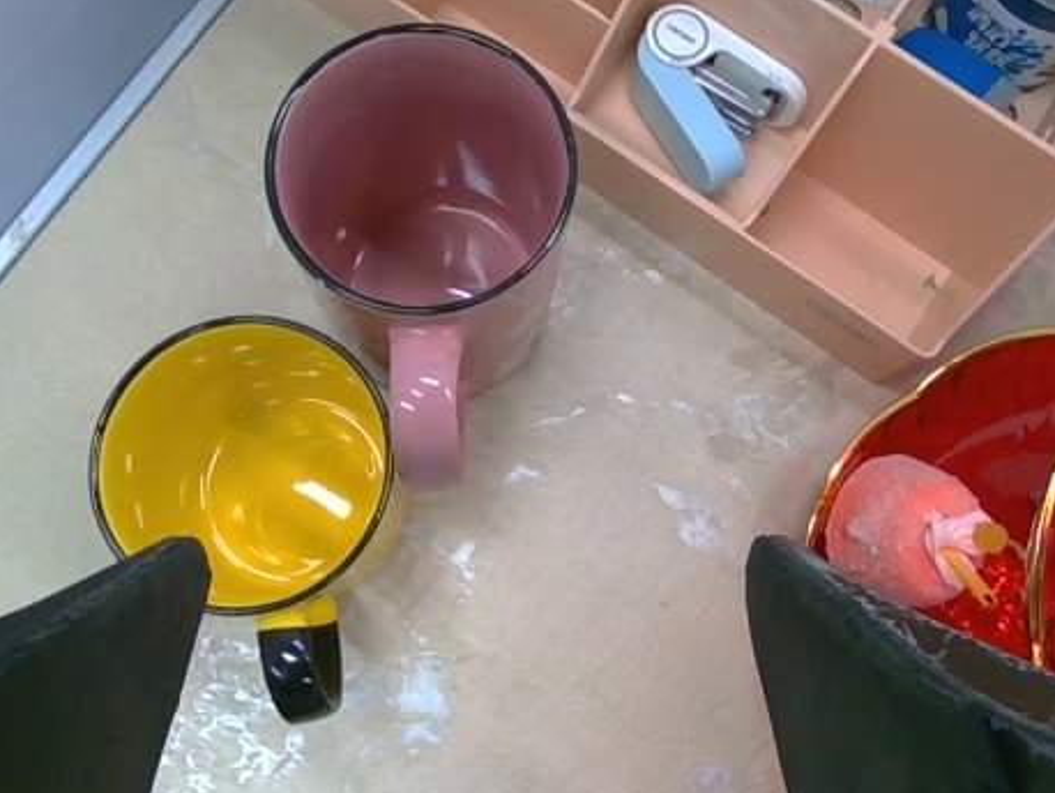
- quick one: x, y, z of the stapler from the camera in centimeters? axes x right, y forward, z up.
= (7.0, 33.6, 11.9)
